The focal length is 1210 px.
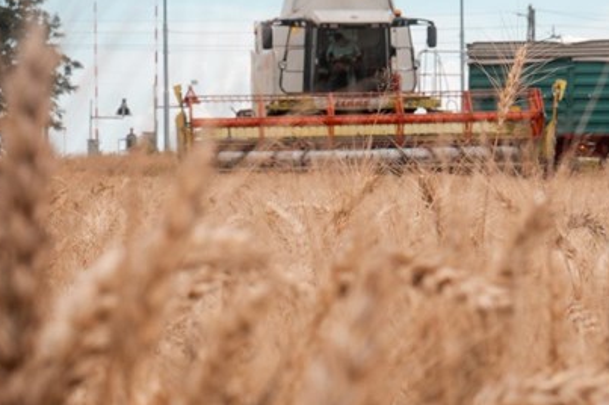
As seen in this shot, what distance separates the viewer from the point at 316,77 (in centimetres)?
1680

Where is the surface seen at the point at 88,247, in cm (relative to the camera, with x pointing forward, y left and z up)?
(343, 60, -13)

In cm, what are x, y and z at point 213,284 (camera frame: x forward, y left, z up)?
(143, 11, -10)

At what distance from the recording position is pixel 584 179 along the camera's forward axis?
7.40m

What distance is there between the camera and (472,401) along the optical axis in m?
1.20

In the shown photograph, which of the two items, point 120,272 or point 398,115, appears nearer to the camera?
point 120,272

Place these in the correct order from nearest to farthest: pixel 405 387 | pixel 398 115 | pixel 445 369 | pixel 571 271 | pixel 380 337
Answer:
pixel 380 337
pixel 445 369
pixel 405 387
pixel 571 271
pixel 398 115

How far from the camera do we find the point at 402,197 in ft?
11.2

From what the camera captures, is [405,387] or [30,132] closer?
[30,132]

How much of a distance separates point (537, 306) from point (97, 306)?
846 millimetres

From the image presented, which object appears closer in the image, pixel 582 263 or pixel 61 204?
pixel 582 263

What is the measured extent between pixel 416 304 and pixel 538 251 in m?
0.66

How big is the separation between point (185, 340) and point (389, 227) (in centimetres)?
107

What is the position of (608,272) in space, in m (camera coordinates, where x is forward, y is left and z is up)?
(2.08, -0.53, -0.12)

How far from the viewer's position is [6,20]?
4045 centimetres

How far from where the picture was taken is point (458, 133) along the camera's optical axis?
14323 mm

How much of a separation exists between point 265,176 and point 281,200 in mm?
2518

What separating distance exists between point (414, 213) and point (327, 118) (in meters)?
11.7

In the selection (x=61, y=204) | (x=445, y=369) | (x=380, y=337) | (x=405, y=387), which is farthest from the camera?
(x=61, y=204)

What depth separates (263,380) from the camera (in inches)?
47.2

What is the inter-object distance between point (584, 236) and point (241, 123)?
11142 millimetres

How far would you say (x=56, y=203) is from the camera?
10.8 feet

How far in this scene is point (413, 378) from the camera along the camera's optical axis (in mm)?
1304
